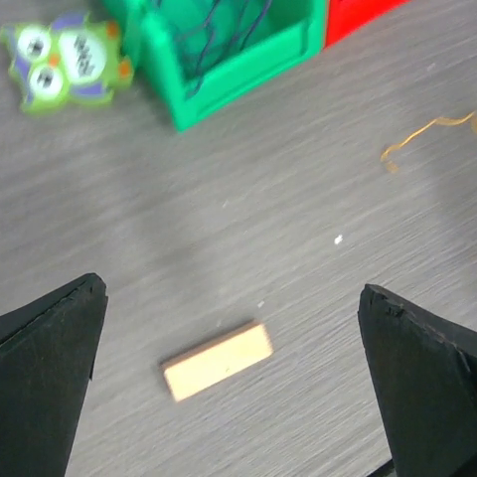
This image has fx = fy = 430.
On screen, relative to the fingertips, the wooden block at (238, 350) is lower.
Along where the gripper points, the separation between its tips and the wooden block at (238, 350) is 2.0 in.
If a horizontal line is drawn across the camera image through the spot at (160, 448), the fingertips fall above it.
